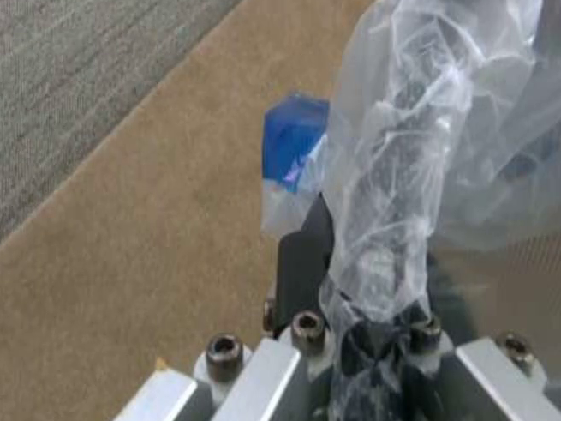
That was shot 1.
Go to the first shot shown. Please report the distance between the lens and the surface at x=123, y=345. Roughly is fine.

47 centimetres.

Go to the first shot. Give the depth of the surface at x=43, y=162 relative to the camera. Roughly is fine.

55 centimetres.

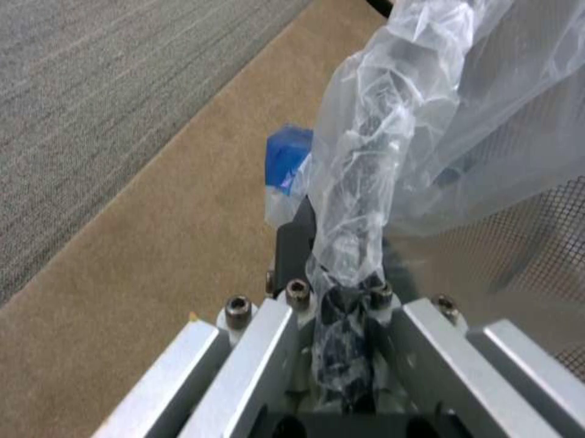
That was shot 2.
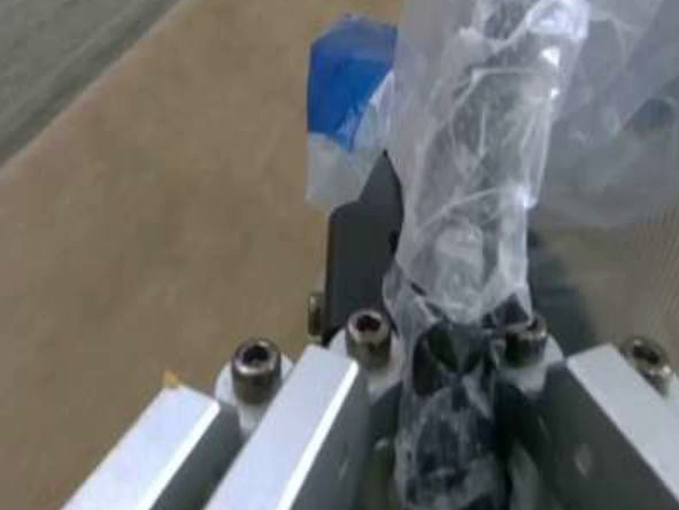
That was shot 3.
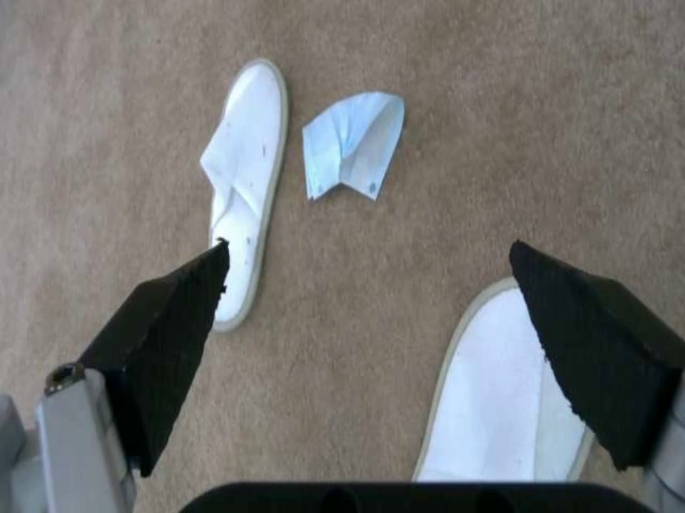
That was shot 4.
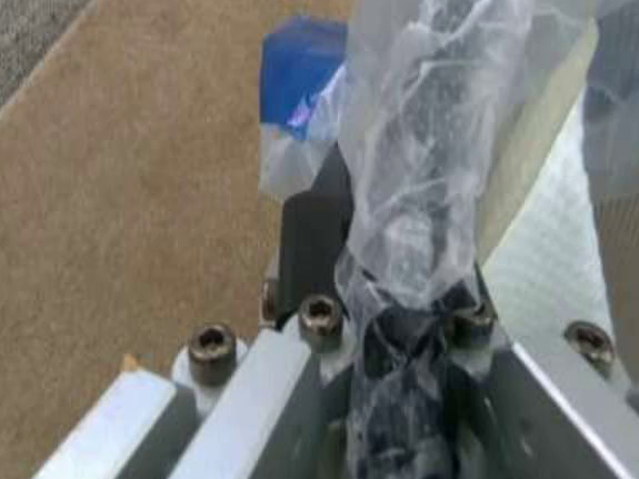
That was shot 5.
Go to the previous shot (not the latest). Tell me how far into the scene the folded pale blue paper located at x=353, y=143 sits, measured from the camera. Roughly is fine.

37 centimetres.

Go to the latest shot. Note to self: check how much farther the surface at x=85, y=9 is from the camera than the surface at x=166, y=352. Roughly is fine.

9 centimetres.

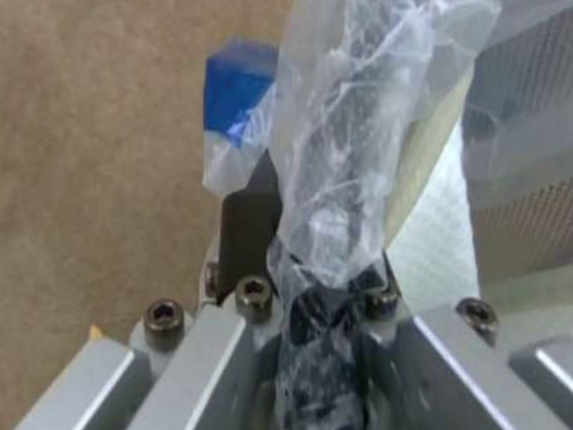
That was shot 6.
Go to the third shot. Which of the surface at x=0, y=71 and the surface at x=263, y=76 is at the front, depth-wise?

The surface at x=0, y=71.

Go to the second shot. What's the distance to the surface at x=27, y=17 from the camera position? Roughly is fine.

62 centimetres.

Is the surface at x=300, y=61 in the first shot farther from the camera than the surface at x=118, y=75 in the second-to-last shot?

Yes.

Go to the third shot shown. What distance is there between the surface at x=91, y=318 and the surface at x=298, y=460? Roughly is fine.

44 centimetres.

